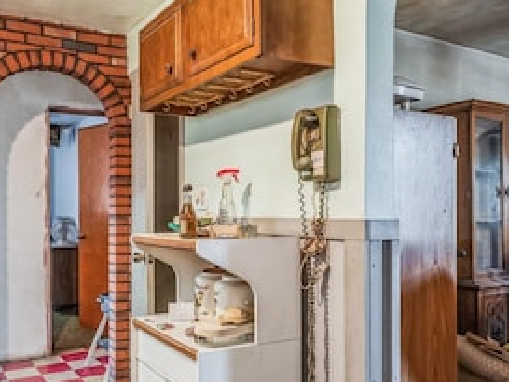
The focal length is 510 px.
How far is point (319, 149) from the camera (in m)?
1.81
